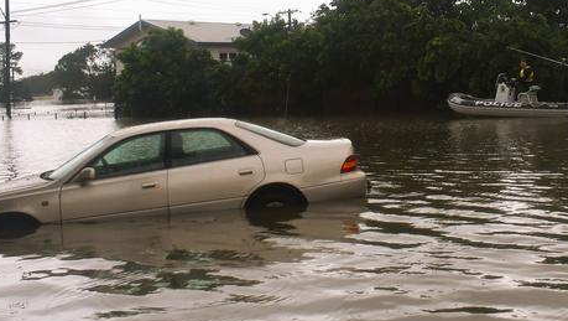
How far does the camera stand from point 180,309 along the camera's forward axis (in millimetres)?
5880

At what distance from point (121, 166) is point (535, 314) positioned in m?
5.71

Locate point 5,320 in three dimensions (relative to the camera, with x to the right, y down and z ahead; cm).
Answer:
(-200, 115, 589)

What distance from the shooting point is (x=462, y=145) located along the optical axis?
19.5 meters

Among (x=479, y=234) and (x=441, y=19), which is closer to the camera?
(x=479, y=234)

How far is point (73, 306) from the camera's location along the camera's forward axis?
6114mm

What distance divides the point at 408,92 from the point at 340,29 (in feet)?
19.9

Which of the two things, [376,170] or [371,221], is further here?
[376,170]

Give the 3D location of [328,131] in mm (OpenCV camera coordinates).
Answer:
(1586, -1013, 28783)

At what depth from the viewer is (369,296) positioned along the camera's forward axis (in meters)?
5.94

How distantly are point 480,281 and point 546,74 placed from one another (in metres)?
33.1

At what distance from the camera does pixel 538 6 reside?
45734 mm

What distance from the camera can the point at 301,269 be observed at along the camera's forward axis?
6966 millimetres

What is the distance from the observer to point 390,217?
9.62 m

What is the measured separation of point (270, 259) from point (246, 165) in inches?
96.7

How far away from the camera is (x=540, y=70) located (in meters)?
37.2

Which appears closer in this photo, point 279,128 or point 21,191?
point 21,191

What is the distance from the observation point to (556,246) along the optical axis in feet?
24.5

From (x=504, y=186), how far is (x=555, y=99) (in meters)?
27.6

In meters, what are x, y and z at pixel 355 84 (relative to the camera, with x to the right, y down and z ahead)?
(4.57, -4.80, 51.39)

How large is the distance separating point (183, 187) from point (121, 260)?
206 cm

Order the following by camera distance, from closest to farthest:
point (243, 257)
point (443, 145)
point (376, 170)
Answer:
point (243, 257) < point (376, 170) < point (443, 145)

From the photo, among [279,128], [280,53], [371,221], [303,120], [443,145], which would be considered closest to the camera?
[371,221]
